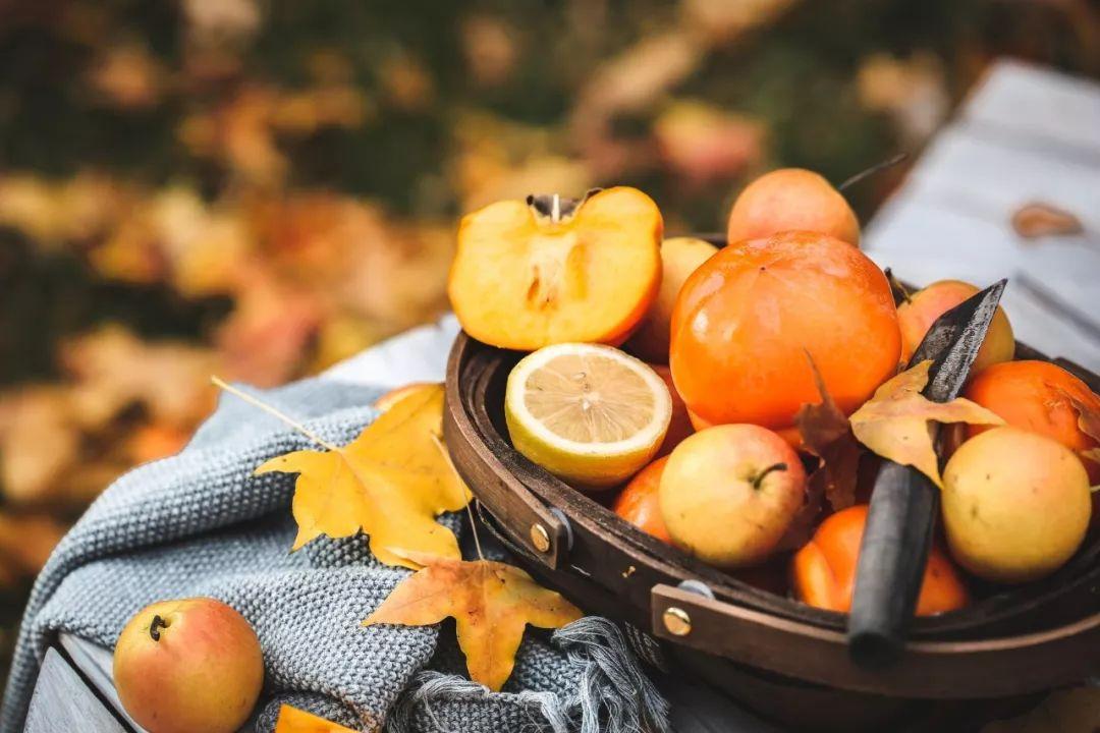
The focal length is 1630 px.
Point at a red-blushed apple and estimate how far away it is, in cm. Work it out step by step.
Pixel: (730, 494)
Opposite edges: (675, 544), (786, 443)
Size in pixels = √((786 − 675)² + (544 − 443)²) = 150 px
True size ≈ 5.1 cm
Depth = focal length × true size ÷ size in pixels = 1630 × 5.1 ÷ 150 = 55.4 cm
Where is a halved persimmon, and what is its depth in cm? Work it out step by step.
Pixel: (558, 268)
Opposite edges: (448, 292), (659, 246)
Size in pixels = √((659 − 448)² + (292 − 246)²) = 216 px
True size ≈ 8.7 cm
Depth = focal length × true size ÷ size in pixels = 1630 × 8.7 ÷ 216 = 65.7 cm
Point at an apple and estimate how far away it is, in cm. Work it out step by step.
Pixel: (1014, 505)
Opposite edges: (1011, 582), (1018, 428)
Size in pixels = √((1018 − 1011)² + (582 − 428)²) = 154 px
True size ≈ 5.2 cm
Depth = focal length × true size ÷ size in pixels = 1630 × 5.2 ÷ 154 = 55.0 cm
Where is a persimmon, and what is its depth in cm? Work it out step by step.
Pixel: (780, 331)
Opposite edges: (670, 361), (892, 298)
Size in pixels = √((892 − 670)² + (361 − 298)²) = 231 px
True size ≈ 8.3 cm
Depth = focal length × true size ÷ size in pixels = 1630 × 8.3 ÷ 231 = 58.6 cm
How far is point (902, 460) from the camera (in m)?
0.544
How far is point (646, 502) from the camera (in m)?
0.595
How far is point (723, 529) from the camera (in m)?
0.552
